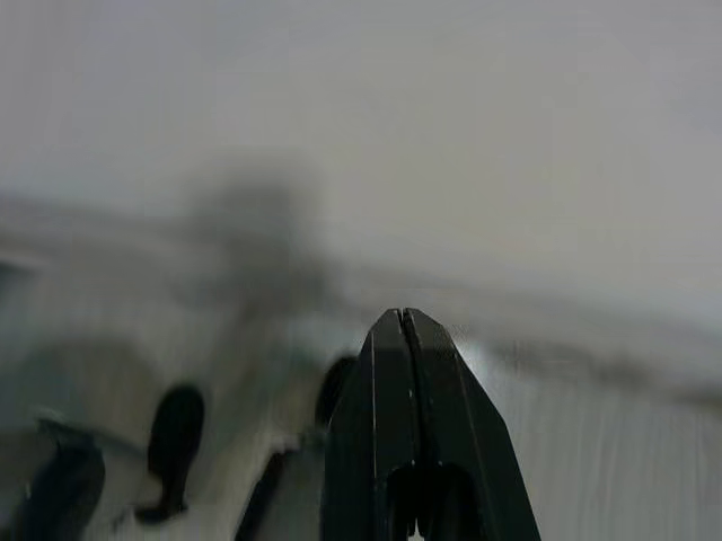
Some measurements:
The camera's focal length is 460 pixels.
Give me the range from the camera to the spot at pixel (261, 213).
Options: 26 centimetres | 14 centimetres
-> 26 centimetres
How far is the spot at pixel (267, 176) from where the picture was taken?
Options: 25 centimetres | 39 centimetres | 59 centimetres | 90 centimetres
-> 25 centimetres
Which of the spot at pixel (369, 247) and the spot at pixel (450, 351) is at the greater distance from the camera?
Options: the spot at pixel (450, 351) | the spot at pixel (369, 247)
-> the spot at pixel (369, 247)
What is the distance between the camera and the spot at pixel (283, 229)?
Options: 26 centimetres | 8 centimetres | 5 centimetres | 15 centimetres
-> 26 centimetres
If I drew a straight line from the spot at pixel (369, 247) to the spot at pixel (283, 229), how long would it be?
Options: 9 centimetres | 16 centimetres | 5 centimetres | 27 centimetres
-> 5 centimetres
